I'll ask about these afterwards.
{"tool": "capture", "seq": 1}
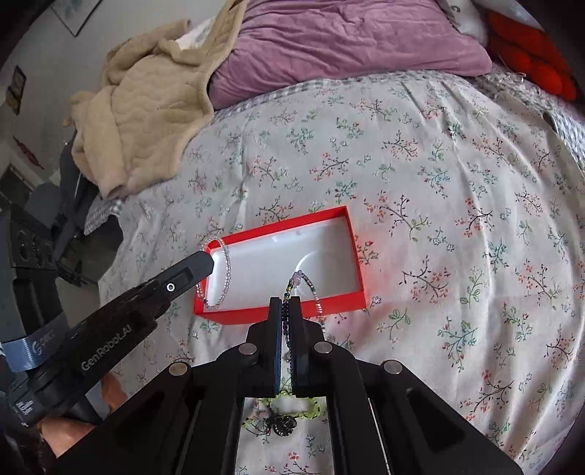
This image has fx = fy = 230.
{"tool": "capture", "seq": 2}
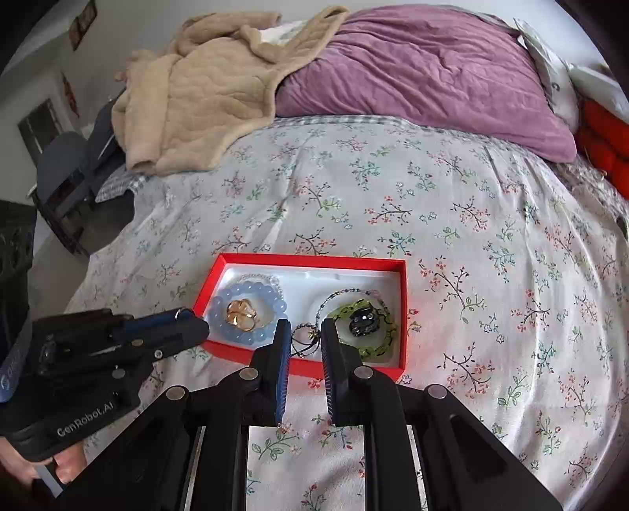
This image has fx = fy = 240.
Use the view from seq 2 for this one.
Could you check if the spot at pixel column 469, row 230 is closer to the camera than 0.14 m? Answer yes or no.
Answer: No
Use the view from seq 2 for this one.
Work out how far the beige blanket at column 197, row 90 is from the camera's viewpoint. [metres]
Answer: 0.562 m
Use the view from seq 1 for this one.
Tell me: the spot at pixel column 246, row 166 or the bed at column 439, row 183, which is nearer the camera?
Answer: The bed at column 439, row 183
